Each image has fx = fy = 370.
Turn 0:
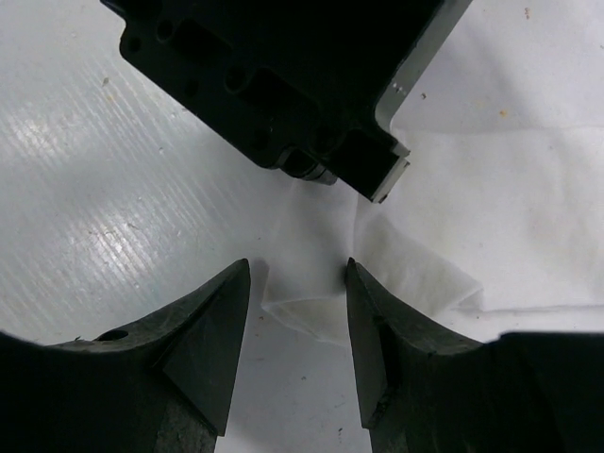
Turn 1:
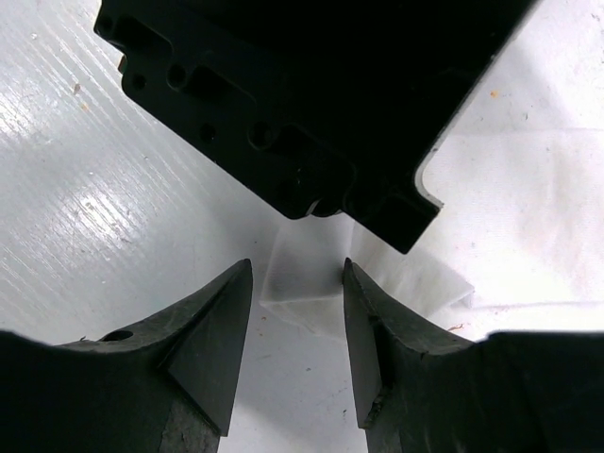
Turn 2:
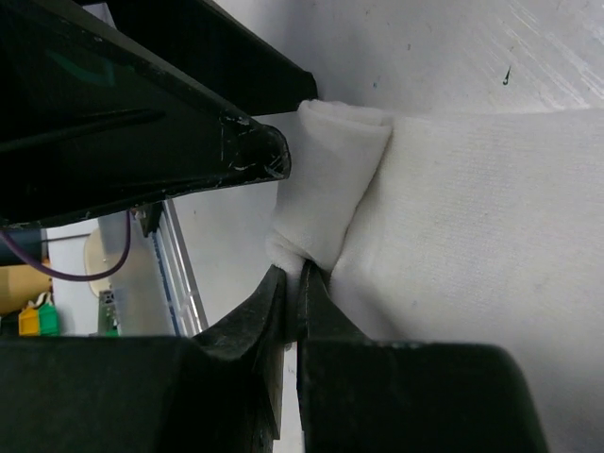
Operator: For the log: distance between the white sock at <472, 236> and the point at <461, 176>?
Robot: distance from the white sock at <472, 236> to the point at <461, 176> is roughly 1.7 cm
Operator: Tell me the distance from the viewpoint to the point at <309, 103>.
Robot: Along the camera's viewing axis, the point at <309, 103> is 11.8 cm out.
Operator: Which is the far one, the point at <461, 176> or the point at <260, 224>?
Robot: Between the point at <461, 176> and the point at <260, 224>, the object deeper in the scene is the point at <260, 224>.
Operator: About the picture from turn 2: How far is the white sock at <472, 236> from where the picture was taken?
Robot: The estimated depth of the white sock at <472, 236> from the camera is 10.3 cm.
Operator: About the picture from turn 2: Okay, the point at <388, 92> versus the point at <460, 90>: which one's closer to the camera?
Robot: Between the point at <388, 92> and the point at <460, 90>, the one more in the foreground is the point at <460, 90>.
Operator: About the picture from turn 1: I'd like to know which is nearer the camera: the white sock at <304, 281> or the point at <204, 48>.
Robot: Measured from the camera, the closer of the white sock at <304, 281> and the point at <204, 48> is the point at <204, 48>.
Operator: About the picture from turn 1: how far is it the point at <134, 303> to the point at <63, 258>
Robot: The point at <134, 303> and the point at <63, 258> are 3.3 cm apart.
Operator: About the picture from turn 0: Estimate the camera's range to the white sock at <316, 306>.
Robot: The camera is separated from the white sock at <316, 306> by 16.6 cm.
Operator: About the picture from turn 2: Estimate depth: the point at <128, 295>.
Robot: The estimated depth of the point at <128, 295> from the camera is 63.1 cm.
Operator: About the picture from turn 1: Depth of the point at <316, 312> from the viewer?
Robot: Relative to the camera, the point at <316, 312> sits at a depth of 17.2 cm.
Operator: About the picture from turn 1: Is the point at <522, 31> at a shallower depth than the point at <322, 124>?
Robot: No.
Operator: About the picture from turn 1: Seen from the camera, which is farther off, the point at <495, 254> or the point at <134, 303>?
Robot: Of the two, the point at <495, 254> and the point at <134, 303>, the farther is the point at <495, 254>.
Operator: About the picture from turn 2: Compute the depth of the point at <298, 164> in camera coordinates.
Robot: From where the picture was taken, the point at <298, 164> is about 12.3 cm away.
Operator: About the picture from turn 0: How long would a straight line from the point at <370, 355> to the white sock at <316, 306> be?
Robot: The distance of the point at <370, 355> from the white sock at <316, 306> is about 7.9 cm.
